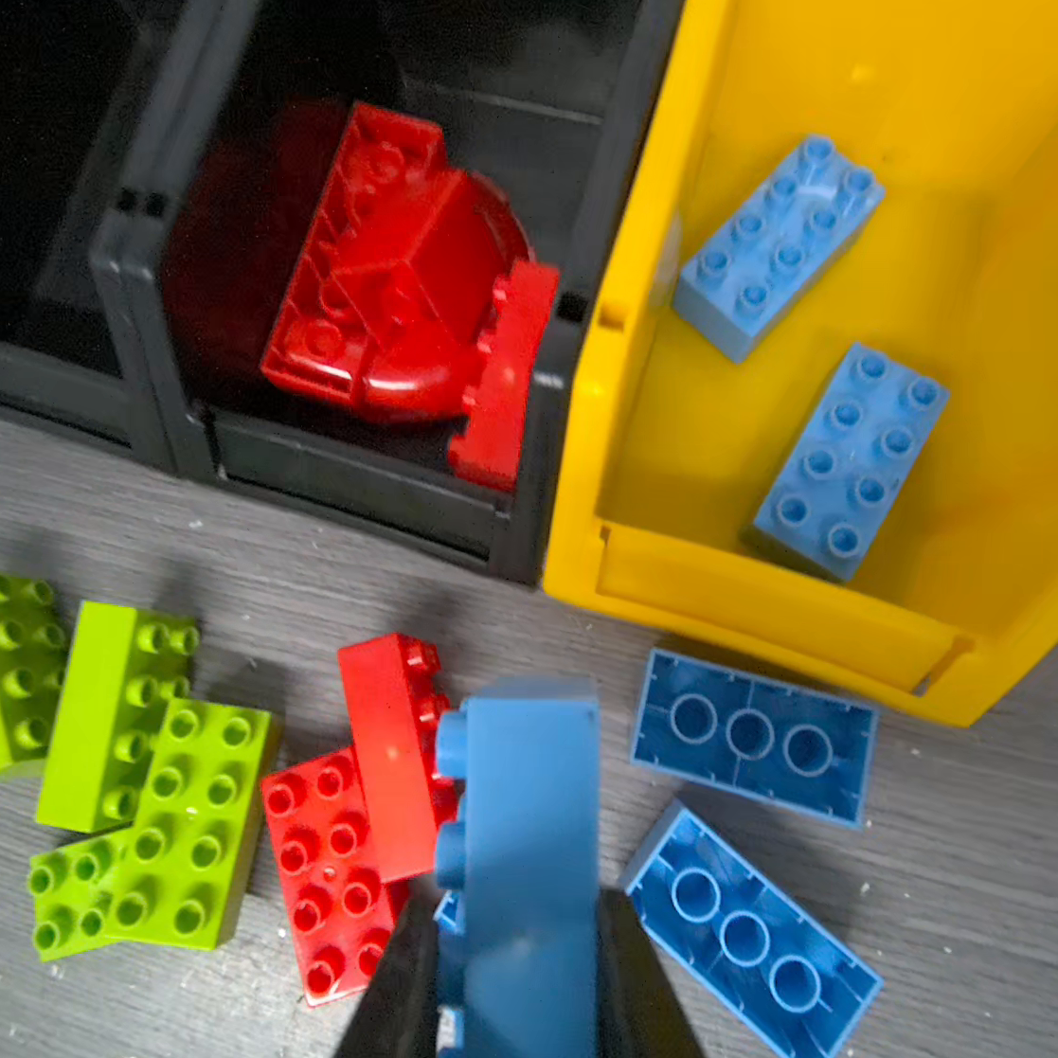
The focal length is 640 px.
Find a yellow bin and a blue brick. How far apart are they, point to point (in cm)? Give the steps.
Yellow bin: pixel (1028, 112), depth ≈ 18.4 cm
Blue brick: pixel (795, 984), depth ≈ 17.4 cm
Difference in the image plane ≈ 24.2 cm
Depth difference = 18.4 − 17.4 = 1.0 cm
Total distance = √(difference in the image plane² + depth difference²) = √(24.2² + 1.0²) = 24.2 cm
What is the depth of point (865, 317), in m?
0.216
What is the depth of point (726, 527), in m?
0.209
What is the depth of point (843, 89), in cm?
19.4
